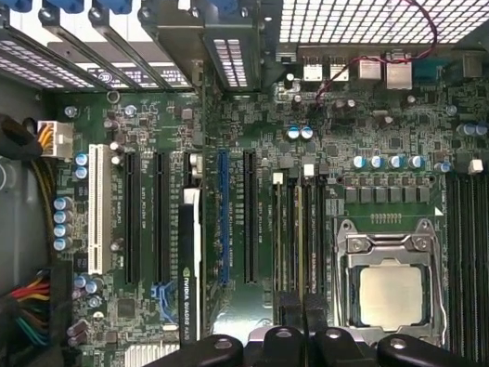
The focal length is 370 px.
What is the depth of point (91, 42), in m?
0.172
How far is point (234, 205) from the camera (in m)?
0.257
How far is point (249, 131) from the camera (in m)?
0.260
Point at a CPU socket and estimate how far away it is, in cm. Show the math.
Location: (391, 296)
Endpoints: (335, 283), (441, 281)
Apparent size = sqrt((441 - 335)^2 + (283 - 281)^2) = 106 px
Actual size ≈ 7.4 cm
Depth = focal length * actual size / apparent size = 370 * 7.4 / 106 = 25.8 cm
